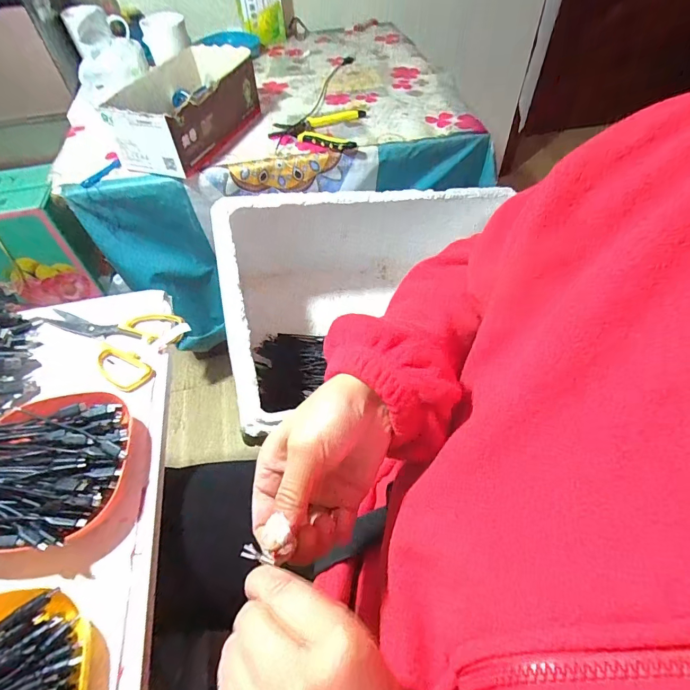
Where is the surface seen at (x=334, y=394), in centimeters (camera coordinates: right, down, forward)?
(-0.7, 3.3, 27.1)

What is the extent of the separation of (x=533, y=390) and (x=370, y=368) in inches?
3.87

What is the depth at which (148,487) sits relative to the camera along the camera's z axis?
0.370 meters

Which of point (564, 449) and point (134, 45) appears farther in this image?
point (134, 45)

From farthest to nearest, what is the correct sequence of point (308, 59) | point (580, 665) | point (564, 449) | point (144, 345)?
1. point (308, 59)
2. point (144, 345)
3. point (564, 449)
4. point (580, 665)

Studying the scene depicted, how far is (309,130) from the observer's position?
699 mm

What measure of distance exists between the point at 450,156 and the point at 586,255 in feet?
1.831

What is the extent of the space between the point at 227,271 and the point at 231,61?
1.319ft

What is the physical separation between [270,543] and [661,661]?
178 millimetres

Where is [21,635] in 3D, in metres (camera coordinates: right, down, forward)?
(-0.225, 0.202, 0.286)

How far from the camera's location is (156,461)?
386 millimetres

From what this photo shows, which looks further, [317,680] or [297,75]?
[297,75]

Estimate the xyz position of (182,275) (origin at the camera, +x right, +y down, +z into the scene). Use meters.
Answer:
(-0.323, -0.138, 0.816)

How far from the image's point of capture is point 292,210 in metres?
0.621

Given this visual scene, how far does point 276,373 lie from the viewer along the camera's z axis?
0.693 meters

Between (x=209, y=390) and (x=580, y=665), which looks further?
(x=209, y=390)

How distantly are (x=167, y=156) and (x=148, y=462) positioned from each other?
0.464m

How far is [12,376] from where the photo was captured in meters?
0.442

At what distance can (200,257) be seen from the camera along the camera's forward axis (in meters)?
0.799

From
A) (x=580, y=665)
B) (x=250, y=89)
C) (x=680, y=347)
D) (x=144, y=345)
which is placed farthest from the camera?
(x=250, y=89)

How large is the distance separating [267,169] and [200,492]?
1.630ft

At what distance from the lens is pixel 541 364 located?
23.3cm

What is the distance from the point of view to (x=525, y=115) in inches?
61.37
